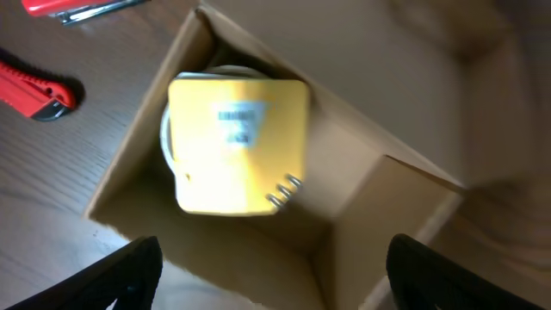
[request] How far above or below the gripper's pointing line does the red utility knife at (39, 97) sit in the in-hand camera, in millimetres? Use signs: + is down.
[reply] -20
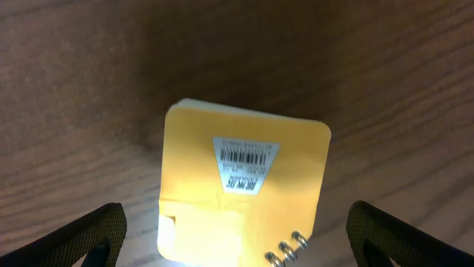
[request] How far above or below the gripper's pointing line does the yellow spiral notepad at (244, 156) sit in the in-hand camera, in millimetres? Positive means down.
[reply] -14
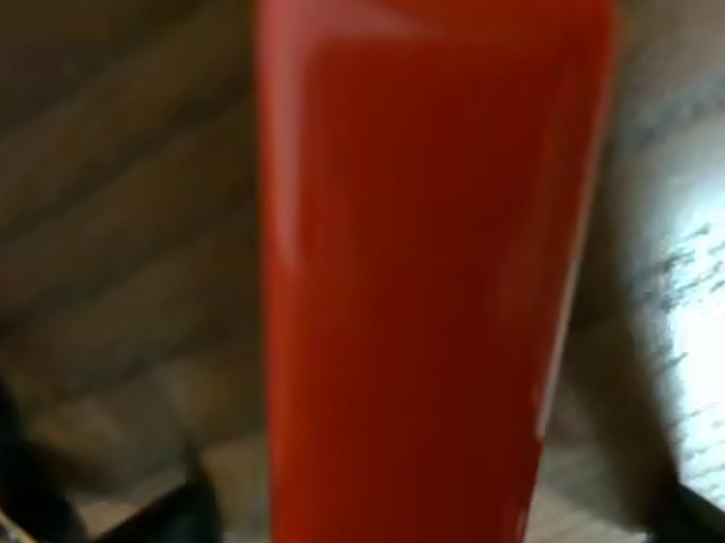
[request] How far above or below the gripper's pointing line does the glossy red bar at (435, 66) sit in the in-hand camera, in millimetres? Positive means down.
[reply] -68
